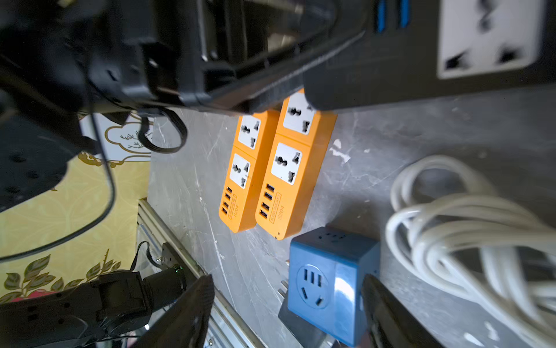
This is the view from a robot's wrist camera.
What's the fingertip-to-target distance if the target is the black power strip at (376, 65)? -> Approx. 10.1 centimetres
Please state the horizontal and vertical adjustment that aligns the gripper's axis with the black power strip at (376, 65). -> 3.7 centimetres right, 8.9 centimetres up
